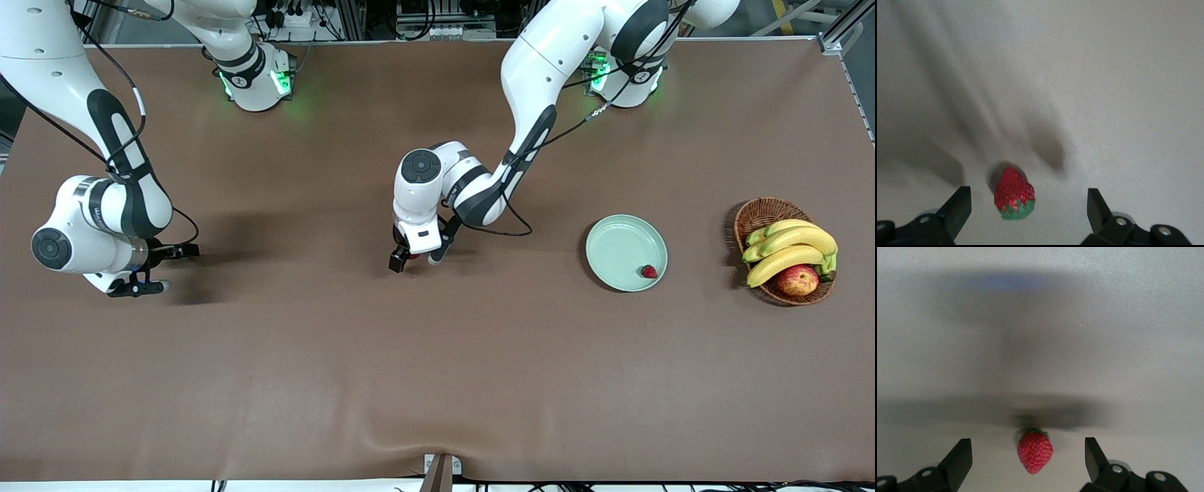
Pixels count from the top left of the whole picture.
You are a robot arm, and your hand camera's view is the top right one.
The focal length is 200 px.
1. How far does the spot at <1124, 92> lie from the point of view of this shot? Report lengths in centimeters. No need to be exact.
17 cm, roughly.
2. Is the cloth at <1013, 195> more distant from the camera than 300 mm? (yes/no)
no
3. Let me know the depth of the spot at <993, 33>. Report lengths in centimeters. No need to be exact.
I'd estimate 14 cm.
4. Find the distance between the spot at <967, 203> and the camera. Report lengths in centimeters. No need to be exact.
Estimated at 14 cm.
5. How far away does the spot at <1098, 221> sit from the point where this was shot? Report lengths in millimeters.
I'd say 121 mm.
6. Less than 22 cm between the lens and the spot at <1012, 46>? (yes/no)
yes
